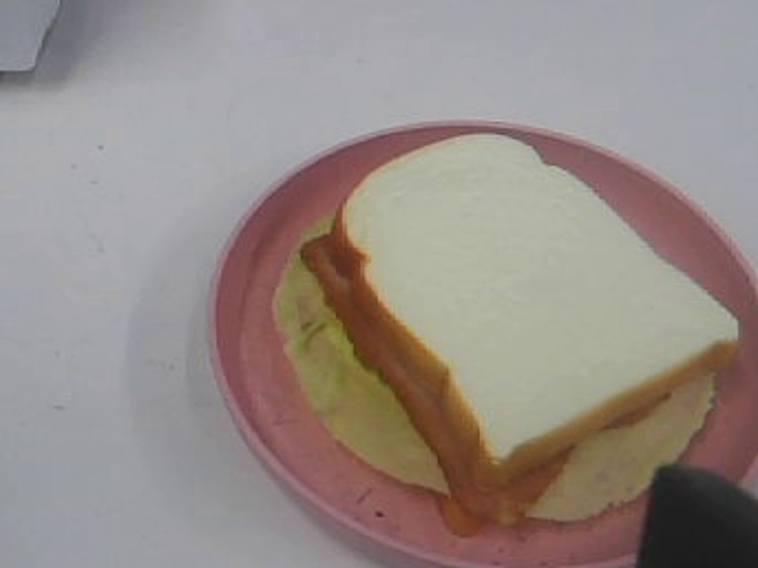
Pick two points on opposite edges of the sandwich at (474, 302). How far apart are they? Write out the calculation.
True size ≈ 14.5 cm
Endpoints: (358, 185), (643, 471)
Size in pixels = √((643 − 358)² + (471 − 185)²) = 404 px
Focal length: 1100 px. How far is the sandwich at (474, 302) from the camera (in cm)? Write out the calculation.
Distance = focal length × true size ÷ size in pixels = 1100 × 14.5 ÷ 404 = 39.5 cm
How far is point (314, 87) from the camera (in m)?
0.54
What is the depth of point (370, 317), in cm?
39.2
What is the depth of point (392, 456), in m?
0.38
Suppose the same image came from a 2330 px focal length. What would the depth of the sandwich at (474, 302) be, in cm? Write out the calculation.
Distance = focal length × true size ÷ size in pixels = 2330 × 14.5 ÷ 404 = 83.6 cm
